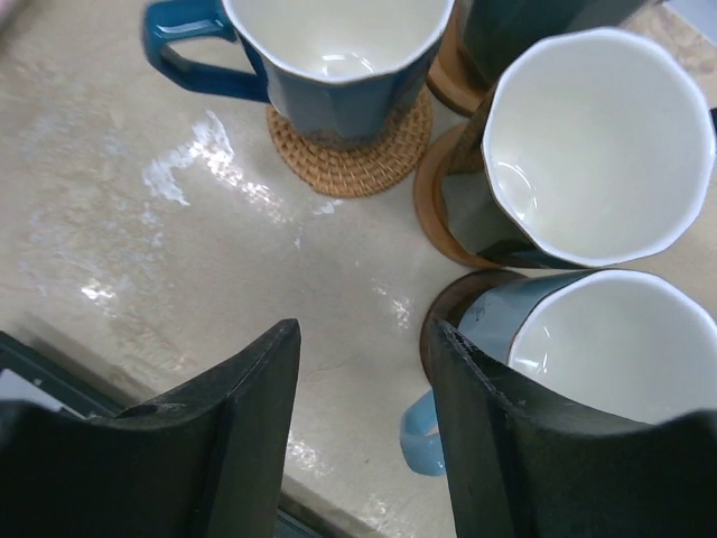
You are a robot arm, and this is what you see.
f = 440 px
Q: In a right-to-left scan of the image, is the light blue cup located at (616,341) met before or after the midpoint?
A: Before.
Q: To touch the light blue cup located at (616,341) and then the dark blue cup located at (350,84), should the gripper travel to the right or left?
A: Left.
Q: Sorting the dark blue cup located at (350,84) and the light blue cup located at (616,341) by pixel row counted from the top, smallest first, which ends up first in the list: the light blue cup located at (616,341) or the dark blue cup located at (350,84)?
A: The dark blue cup.
